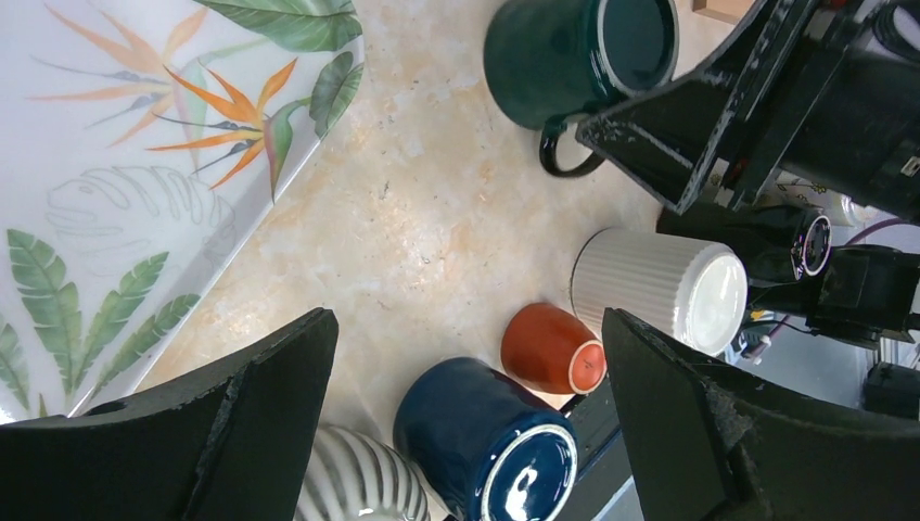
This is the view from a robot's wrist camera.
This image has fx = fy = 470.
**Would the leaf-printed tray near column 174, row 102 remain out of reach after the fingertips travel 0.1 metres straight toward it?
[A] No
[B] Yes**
B

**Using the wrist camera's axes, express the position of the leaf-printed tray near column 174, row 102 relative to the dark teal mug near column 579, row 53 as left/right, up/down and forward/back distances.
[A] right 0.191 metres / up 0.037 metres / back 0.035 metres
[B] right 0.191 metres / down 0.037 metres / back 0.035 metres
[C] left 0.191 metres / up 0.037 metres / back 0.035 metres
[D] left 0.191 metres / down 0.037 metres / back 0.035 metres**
D

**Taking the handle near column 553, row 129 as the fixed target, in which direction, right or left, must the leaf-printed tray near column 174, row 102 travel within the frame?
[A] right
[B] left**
A

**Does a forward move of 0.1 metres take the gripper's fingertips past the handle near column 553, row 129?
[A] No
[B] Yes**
A

